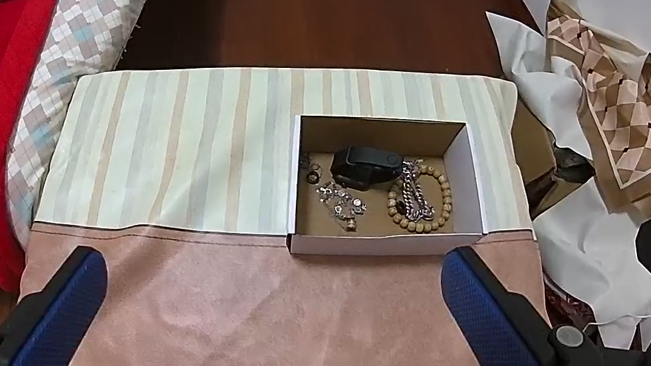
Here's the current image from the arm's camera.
If the black watch were picked up and set down at the shallow cardboard box at (x=465, y=171), it would have traveled across the image to the right.
Left/right direction to push the striped cloth at (x=176, y=144) to the shallow cardboard box at (x=465, y=171): right.
